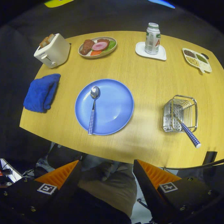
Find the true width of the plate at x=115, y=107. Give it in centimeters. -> I'd put it at 20.3 cm.
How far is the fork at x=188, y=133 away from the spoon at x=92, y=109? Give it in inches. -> ~11.7 in
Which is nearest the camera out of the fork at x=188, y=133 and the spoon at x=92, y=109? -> The fork is in front.
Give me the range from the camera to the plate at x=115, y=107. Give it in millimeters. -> I'd estimate 351 mm.
